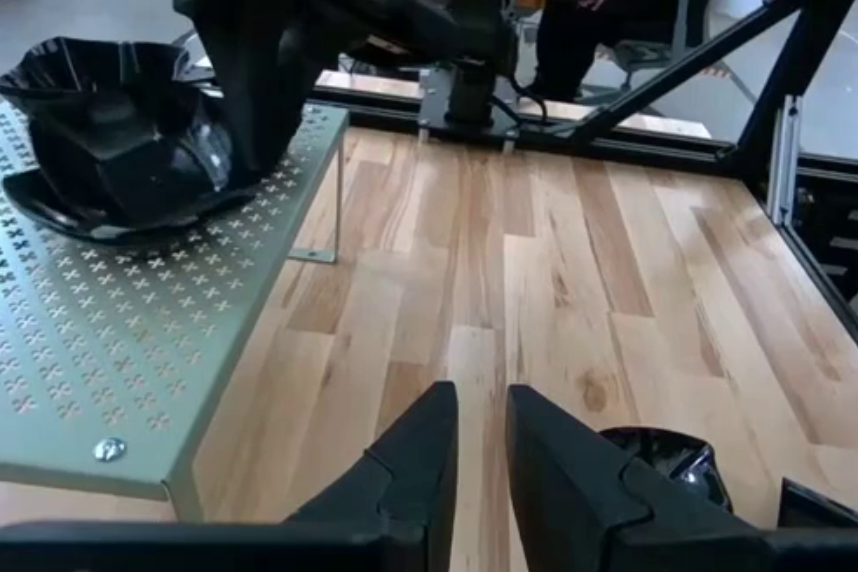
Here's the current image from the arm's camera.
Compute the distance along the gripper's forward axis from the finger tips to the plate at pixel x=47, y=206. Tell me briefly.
15.1 cm ahead.

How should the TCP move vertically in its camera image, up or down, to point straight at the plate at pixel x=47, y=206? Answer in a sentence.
Head up to aim at the plate at pixel x=47, y=206.

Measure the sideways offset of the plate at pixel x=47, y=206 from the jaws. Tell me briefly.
18.3 cm to the left or so.

